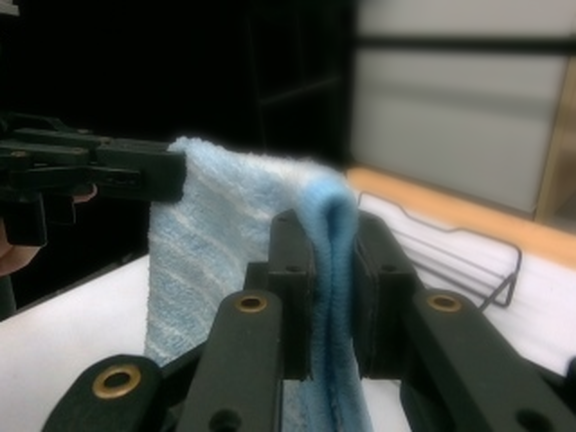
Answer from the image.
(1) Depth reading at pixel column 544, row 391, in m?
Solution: 0.049 metres
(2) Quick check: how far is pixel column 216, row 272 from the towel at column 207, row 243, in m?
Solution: 0.013 metres
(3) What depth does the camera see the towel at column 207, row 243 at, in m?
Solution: 0.171 metres
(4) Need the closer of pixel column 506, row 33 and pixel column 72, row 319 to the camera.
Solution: pixel column 72, row 319
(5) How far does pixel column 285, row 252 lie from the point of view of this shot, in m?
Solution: 0.085 metres
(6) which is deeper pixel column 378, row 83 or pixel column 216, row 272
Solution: pixel column 378, row 83
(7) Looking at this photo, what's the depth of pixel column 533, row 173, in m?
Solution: 1.338 metres
